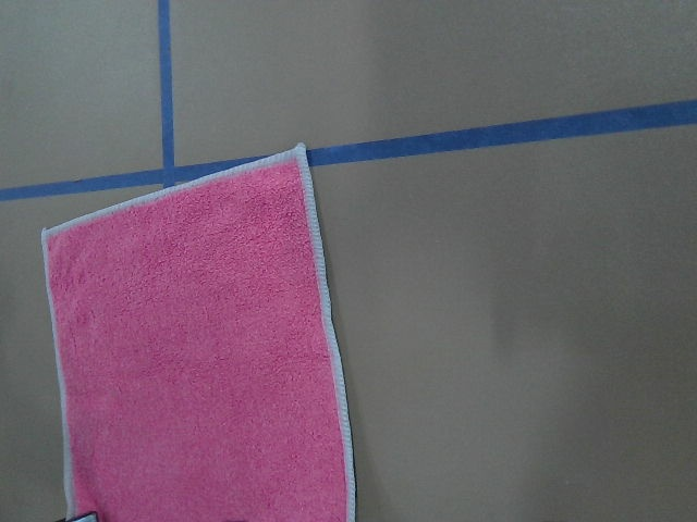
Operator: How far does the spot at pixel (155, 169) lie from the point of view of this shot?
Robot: Its depth is about 0.348 metres.
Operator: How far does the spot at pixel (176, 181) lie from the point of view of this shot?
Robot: Its depth is about 0.340 metres.
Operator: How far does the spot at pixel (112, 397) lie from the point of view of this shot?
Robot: Its depth is about 0.361 metres.
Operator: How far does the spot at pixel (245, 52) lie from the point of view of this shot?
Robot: Its depth is about 0.313 metres.
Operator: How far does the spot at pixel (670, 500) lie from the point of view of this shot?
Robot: Its depth is about 0.216 metres.
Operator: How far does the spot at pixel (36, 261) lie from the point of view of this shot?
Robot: Its depth is about 0.404 metres.
